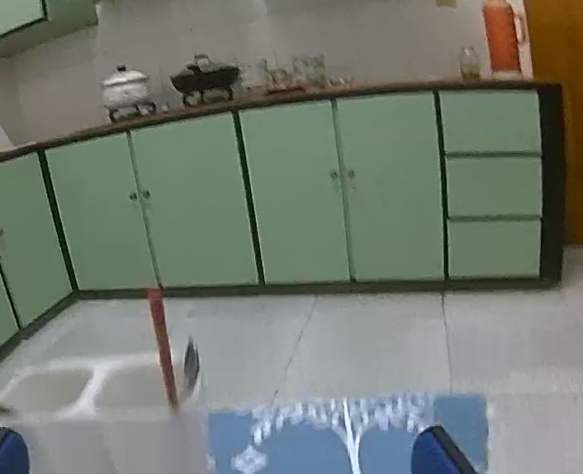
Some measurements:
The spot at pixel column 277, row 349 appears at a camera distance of 162 cm.
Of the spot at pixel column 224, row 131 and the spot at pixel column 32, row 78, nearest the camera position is the spot at pixel column 224, row 131.
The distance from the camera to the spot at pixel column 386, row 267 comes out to 190 cm.
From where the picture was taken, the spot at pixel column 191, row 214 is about 201 cm away.
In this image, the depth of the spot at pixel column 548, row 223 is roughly 170 cm.
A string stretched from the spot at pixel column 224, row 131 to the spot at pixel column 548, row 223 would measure 125 cm.
